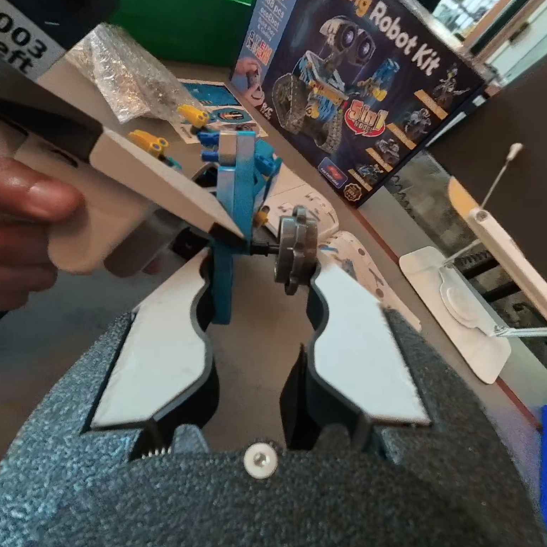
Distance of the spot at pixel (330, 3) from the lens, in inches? ~14.6 inches.
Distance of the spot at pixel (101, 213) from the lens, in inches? ~4.6 inches.
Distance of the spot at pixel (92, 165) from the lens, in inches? ~4.1 inches.
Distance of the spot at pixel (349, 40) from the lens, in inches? ~15.0 inches.
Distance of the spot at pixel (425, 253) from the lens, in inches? ~21.3 inches.
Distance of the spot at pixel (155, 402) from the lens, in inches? ~2.5 inches.
